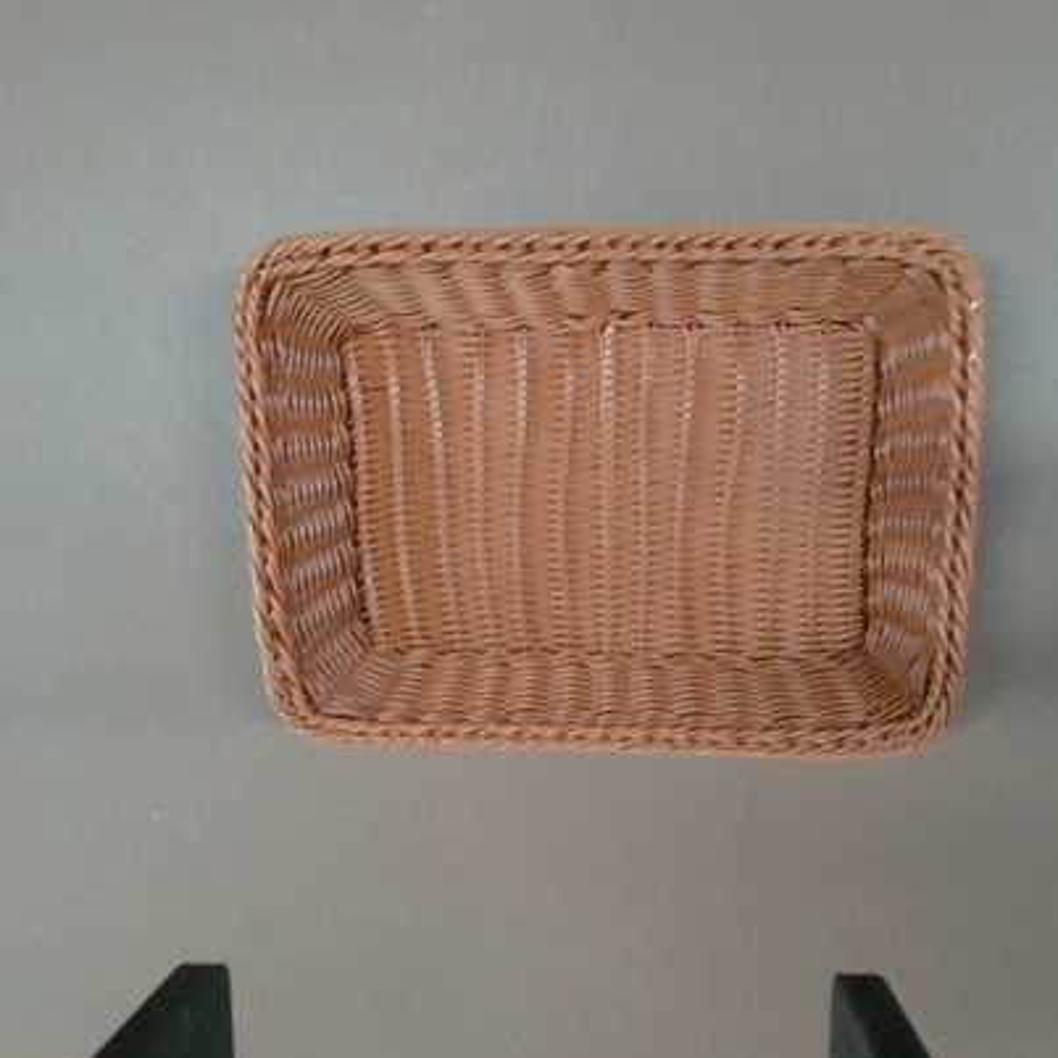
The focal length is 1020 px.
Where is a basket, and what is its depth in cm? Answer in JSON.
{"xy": [622, 488], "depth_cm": 53.4}
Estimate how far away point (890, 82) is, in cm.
48.4
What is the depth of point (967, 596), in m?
0.477
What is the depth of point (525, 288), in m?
0.485
